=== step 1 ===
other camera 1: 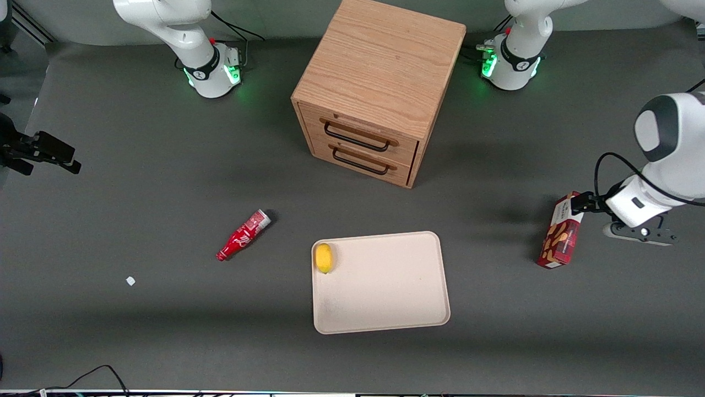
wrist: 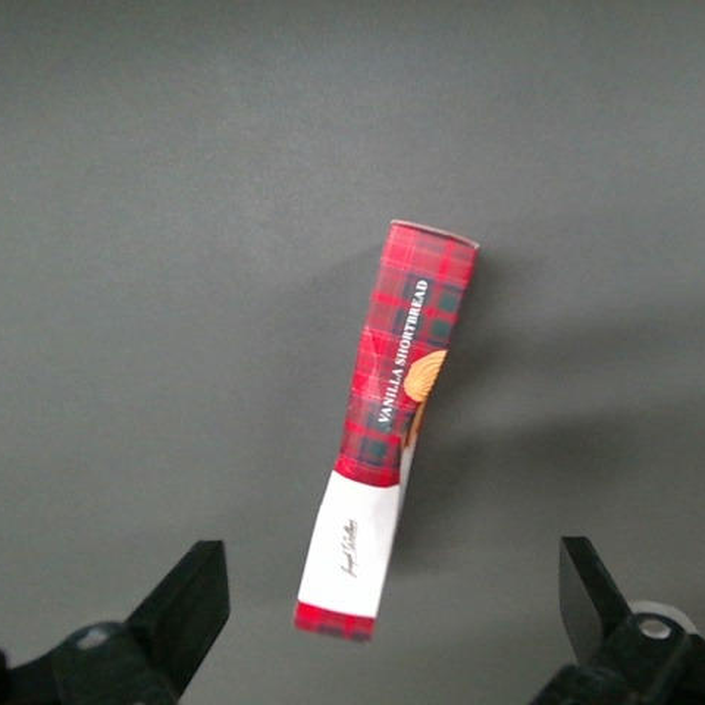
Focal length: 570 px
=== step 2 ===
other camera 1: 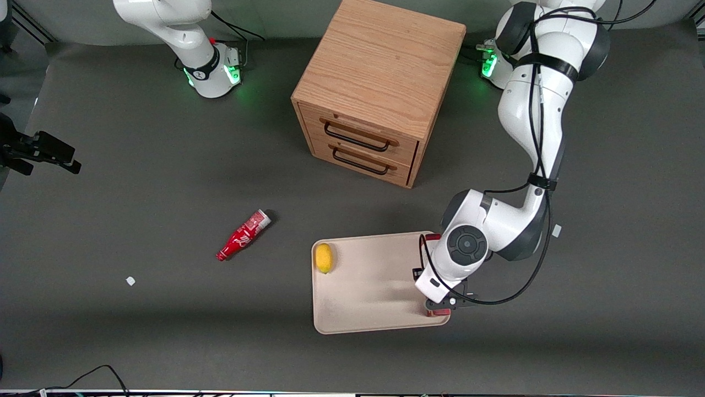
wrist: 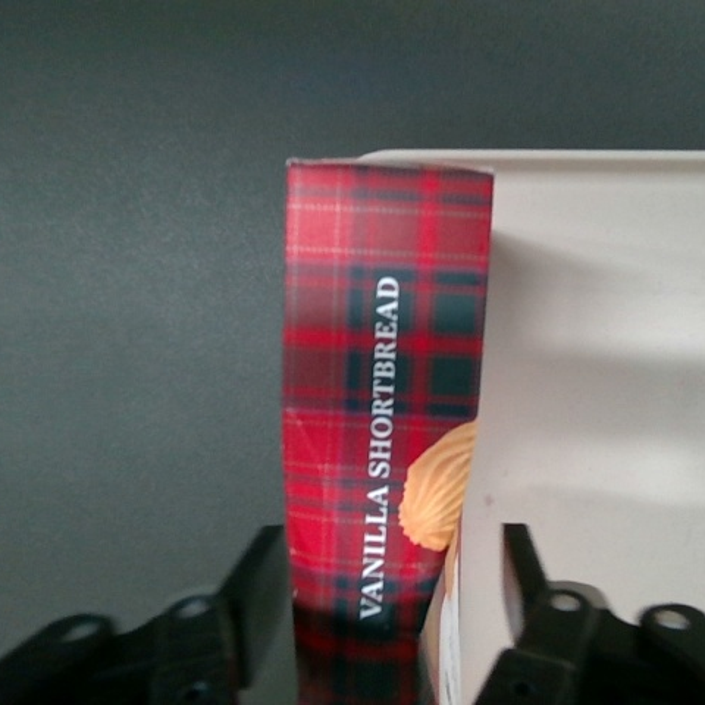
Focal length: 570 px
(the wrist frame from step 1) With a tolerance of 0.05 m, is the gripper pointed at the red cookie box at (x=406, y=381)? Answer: Yes
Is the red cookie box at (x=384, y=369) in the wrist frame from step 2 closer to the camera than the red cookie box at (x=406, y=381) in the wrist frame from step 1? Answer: Yes
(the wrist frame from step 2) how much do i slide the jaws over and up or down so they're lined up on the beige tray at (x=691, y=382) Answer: 0.112 m right and 0.034 m up
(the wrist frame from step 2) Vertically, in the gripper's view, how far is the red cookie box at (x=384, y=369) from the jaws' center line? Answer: 0.058 m up
